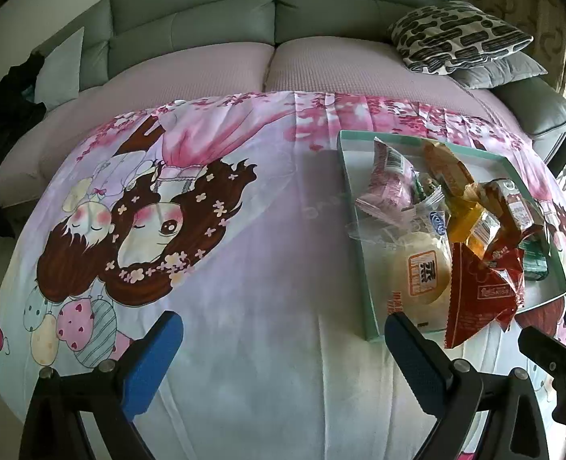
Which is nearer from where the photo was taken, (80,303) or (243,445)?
(243,445)

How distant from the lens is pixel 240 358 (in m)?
0.171

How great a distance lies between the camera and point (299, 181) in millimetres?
269

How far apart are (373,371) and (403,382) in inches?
1.13

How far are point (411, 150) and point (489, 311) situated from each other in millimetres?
228

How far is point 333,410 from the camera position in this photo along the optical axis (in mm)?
144

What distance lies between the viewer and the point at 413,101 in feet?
1.297

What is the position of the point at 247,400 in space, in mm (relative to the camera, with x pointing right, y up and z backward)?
(-27, -127, -152)

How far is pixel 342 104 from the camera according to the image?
1.209 feet

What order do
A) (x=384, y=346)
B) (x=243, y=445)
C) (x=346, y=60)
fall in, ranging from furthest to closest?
(x=346, y=60), (x=384, y=346), (x=243, y=445)

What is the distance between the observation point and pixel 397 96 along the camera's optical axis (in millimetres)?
408

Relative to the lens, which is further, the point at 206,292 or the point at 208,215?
the point at 208,215

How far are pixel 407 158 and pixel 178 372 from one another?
1.141 ft

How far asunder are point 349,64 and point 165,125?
44.5 centimetres

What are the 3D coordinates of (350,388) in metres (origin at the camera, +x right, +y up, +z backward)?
(0.051, -0.118, -0.152)

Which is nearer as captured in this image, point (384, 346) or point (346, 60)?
point (384, 346)

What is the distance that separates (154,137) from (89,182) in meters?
0.126

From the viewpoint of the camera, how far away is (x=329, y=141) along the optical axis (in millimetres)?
309

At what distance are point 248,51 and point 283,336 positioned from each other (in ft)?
2.725

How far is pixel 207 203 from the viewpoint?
25.9 centimetres

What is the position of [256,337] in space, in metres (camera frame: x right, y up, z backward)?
(-0.021, -0.084, -0.180)

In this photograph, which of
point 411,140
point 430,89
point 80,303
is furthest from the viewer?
point 430,89

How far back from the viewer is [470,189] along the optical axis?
0.205 meters
